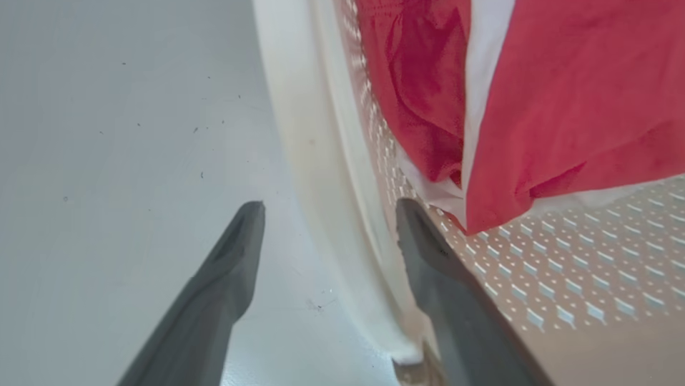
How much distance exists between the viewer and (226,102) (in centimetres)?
22.1

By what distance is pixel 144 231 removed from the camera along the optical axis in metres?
0.253

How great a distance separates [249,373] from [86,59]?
0.805 ft

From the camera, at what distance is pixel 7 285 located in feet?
0.921

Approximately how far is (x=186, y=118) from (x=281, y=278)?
0.125m

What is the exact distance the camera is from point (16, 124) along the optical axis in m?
0.234

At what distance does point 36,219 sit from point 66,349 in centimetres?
11.5

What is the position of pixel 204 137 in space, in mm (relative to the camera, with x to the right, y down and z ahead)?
(-93, -37, 230)

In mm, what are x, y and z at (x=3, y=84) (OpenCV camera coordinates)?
(-235, -74, 223)

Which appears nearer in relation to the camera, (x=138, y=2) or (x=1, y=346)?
(x=138, y=2)

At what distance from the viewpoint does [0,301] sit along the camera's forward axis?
0.938 ft

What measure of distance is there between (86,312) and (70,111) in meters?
0.161

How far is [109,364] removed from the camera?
0.287 meters

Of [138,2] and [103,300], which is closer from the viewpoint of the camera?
[138,2]

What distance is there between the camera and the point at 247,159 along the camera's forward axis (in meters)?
0.233

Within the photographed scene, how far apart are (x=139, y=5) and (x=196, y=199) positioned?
129 mm

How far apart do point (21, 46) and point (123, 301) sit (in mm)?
194

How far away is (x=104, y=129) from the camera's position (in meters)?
0.230

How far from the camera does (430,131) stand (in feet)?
0.565

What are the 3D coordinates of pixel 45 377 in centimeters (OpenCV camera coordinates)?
(-25.9, 16.2, 30.4)
